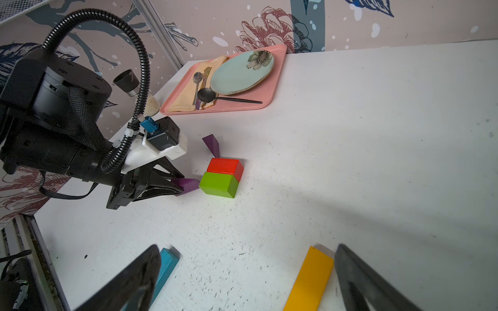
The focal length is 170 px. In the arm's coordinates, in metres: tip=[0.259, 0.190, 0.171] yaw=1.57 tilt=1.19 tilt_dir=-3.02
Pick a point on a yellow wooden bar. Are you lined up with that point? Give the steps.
Yellow wooden bar: at (309, 280)
Going straight down, the gripper lands at: (287, 286)
Gap right in the picture ≈ 0.026 m
Gap up in the picture ≈ 0.003 m
Picture right, in the arm's axes = (cos(yaw), sin(yaw)) = (cos(1.57), sin(1.57)) = (0.001, 1.000)
Picture up, in the arm's axes = (-sin(yaw), cos(yaw)) = (-1.000, 0.001)
Move = gap right × picture right + gap up × picture up = 0.026 × (0.001, 1.000) + 0.003 × (-1.000, 0.001) = (-0.003, 0.026) m
Goal = tip + move = (0.259, 0.190) + (-0.003, 0.026) = (0.256, 0.216) m
Distance to move = √((-0.003)² + 0.026²) = 0.026 m
Lined up (within 0.02 m)? 0.026 ≥ 0.02, so no
